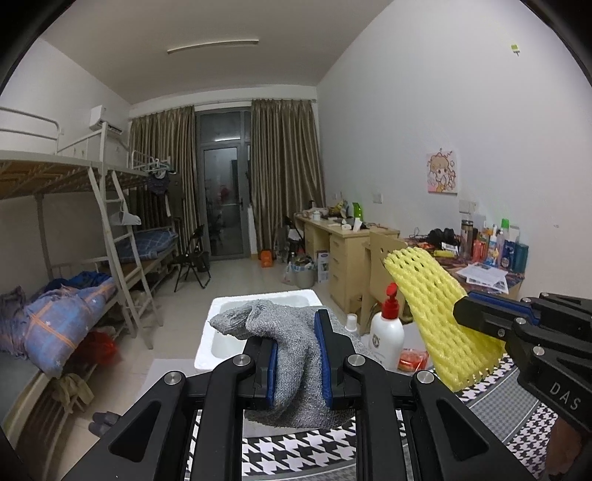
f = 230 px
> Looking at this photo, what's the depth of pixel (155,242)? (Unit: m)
2.73m
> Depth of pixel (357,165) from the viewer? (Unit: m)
2.51m
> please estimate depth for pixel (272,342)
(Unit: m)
0.09m
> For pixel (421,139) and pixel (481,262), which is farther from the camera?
pixel (421,139)
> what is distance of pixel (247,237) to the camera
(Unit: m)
3.83m
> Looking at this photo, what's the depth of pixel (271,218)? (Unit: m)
3.67m
